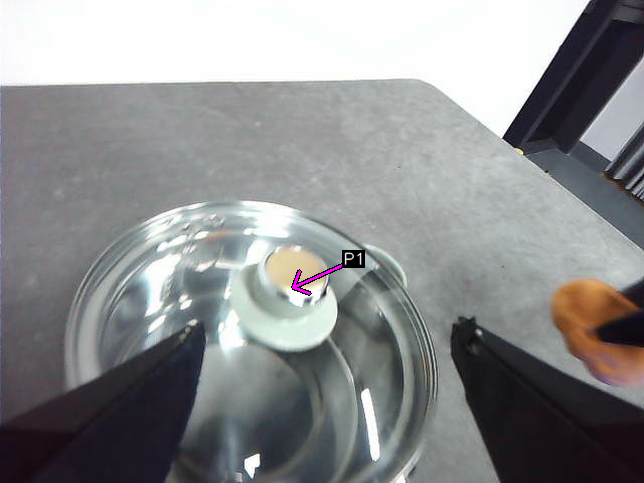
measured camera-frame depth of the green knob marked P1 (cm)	26
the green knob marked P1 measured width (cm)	6
